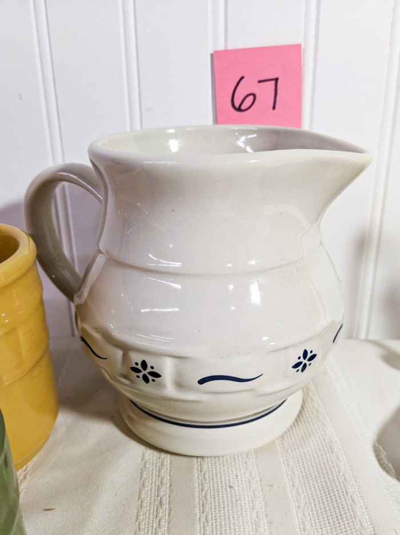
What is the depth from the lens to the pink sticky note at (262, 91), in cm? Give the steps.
Edge pixels: (213, 86), (302, 86)
Physical span parallel to the image plane ≈ 8.2 cm
Span in pixels = 302 - 213 = 89 px
Focal length ≈ 480 px
Depth = focal length · physical span / span in pixels = 480 · 8.2 / 89 = 44.2 cm
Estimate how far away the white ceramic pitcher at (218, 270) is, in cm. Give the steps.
Edge pixels: (30, 184), (352, 182)
Physical span parallel to the image plane ≈ 19.9 cm
Span in pixels = √((352 - 30)² + (184 - 182)²) = 322 px
Depth = focal length · physical span / span in pixels = 480 · 19.9 / 322 = 29.7 cm
